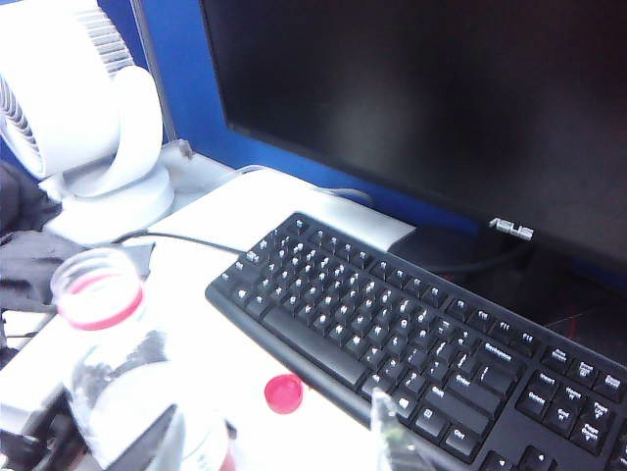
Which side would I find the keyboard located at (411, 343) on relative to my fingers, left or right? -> Right, judging by the image.
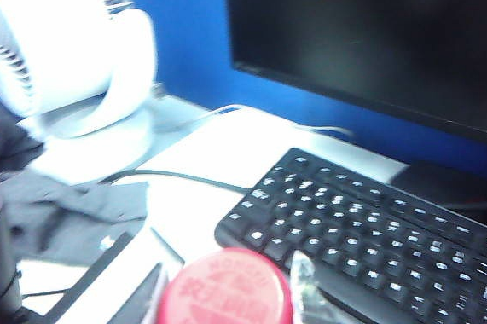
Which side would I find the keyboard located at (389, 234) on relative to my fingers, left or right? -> Right, judging by the image.
